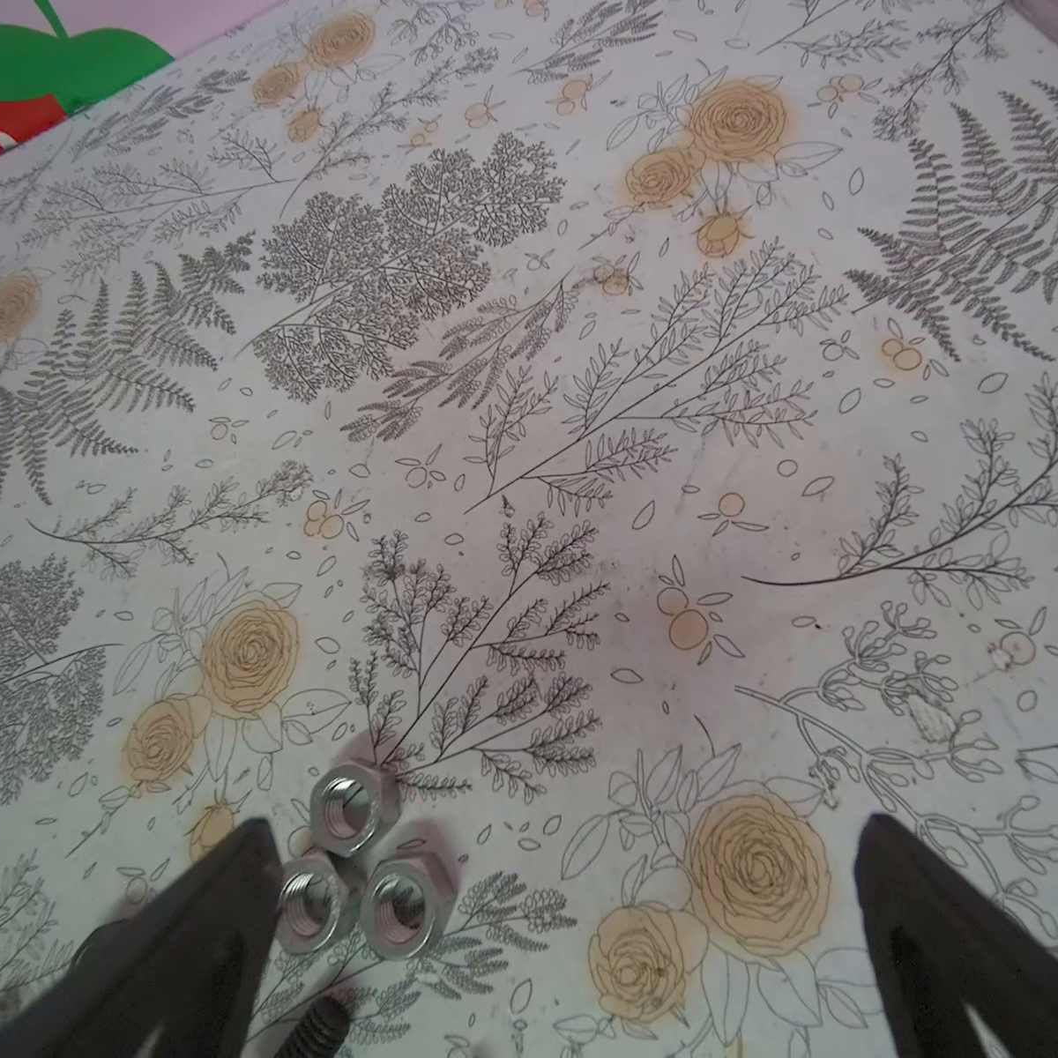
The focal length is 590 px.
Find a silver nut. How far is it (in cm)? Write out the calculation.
Pixel: (411, 890)
Edge pixels: (363, 905), (453, 905)
Apparent size = 453 - 363 = 90 px
True size: about 2.6 cm
Depth = focal length * true size / apparent size = 590 * 2.6 / 90 = 17.0 cm
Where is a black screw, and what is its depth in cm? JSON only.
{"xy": [328, 1016], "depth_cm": 17.0}
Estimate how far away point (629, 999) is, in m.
0.166
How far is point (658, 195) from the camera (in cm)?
25.1
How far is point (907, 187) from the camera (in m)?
0.230
